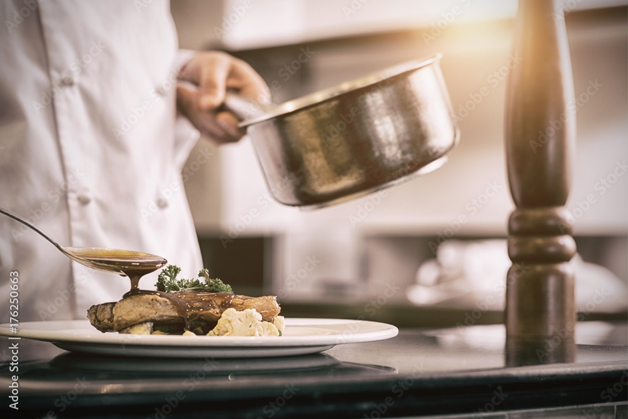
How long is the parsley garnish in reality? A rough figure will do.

About 2 inches

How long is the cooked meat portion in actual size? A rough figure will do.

About 5 inches

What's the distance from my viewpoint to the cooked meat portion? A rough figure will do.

About 26 inches

